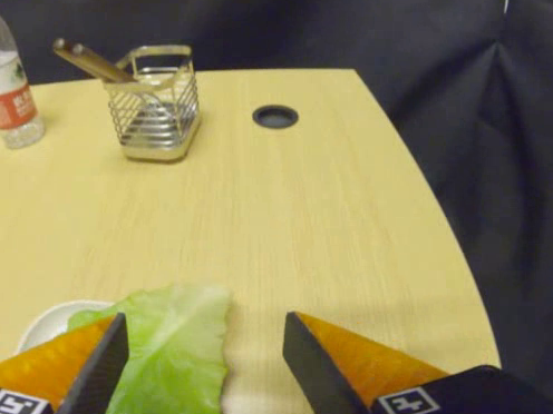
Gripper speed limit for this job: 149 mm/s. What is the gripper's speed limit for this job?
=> The gripper's speed limit is 149 mm/s.
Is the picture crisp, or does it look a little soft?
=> It looks a little soft, with fine details slightly blurred.
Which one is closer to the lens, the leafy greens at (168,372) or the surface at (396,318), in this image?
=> the leafy greens at (168,372)
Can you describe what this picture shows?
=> A gripper with orange and black fingers is over a light wooden table with a green leaf on a white dish, a small metal basket holding utensils, and a plastic bottle at the left edge.
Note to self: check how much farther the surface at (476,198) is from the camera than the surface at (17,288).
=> 51.0 cm
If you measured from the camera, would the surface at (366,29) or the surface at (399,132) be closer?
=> the surface at (366,29)
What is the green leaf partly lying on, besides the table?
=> A white plate or bowl
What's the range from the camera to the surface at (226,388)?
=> 19.5 cm
